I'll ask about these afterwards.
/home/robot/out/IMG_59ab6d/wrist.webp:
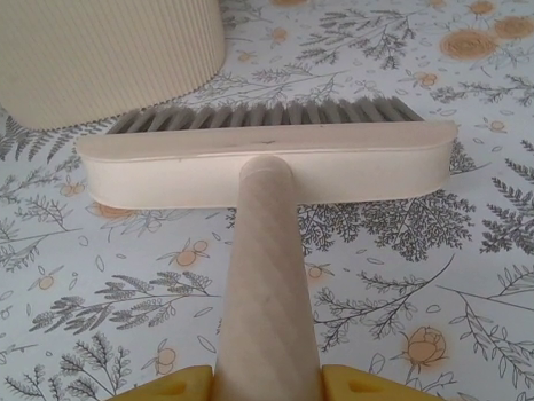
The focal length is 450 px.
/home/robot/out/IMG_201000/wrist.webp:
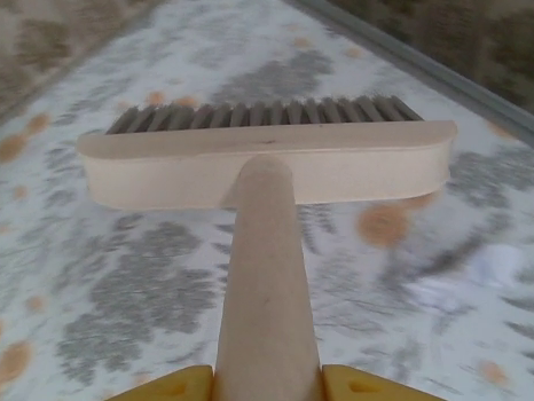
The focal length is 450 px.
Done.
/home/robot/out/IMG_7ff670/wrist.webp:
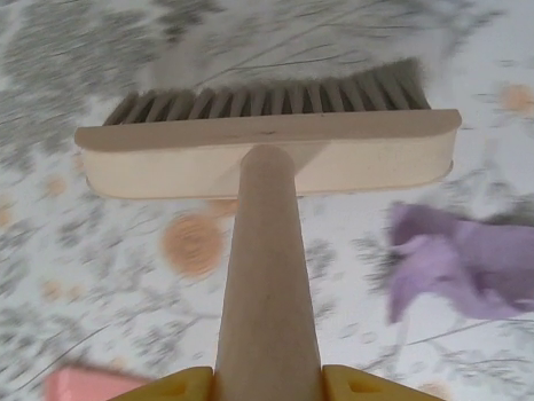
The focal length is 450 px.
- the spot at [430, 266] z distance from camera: 22 centimetres
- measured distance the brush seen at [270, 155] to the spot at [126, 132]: 6 centimetres
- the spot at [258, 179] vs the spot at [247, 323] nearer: the spot at [247, 323]
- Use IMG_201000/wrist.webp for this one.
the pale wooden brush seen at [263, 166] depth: 16 centimetres
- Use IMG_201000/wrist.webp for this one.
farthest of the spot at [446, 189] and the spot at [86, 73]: the spot at [86, 73]
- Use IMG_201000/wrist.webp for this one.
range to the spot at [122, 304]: 37 centimetres
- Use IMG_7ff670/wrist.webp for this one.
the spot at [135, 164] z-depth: 17 centimetres
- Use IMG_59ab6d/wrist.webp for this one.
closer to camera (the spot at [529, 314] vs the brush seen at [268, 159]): the brush seen at [268, 159]
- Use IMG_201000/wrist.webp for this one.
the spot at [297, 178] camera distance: 17 centimetres
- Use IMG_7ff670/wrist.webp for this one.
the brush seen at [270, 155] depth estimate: 16 centimetres
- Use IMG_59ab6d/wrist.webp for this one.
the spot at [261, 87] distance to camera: 36 centimetres
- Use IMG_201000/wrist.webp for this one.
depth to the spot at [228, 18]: 52 centimetres
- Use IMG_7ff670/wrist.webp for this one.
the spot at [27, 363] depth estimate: 30 centimetres
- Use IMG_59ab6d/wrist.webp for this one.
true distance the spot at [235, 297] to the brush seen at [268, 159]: 7 centimetres
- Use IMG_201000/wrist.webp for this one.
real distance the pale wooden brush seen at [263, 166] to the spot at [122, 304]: 26 centimetres
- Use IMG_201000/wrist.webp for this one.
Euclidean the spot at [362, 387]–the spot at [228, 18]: 51 centimetres
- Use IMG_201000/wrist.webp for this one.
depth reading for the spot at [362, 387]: 8 centimetres
